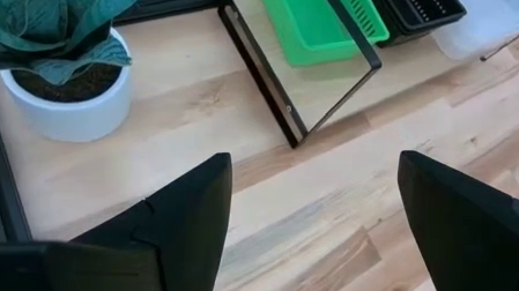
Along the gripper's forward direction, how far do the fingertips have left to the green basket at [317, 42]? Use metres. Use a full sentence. To be level with the green basket at [317, 42], the gripper must still advance 0.31m.
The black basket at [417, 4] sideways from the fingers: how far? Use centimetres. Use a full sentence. The sideways correction needed to align the end effector with the black basket at [417, 4] is 17cm to the right.
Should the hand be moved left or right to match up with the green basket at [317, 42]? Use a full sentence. For alignment with the green basket at [317, 42], the direction of travel is right.
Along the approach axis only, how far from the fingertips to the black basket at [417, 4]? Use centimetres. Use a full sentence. Moving straight along its axis, the tool tip reaches the level of the black basket at [417, 4] after 41cm.
